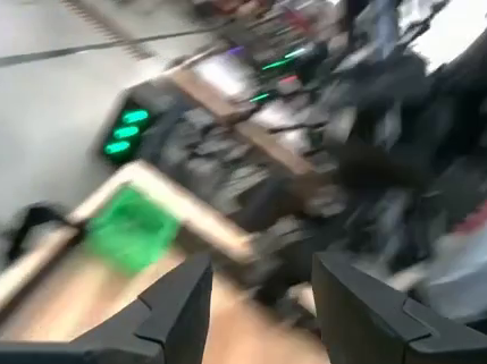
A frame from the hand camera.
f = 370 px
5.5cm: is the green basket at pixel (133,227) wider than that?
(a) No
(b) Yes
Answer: (b) Yes
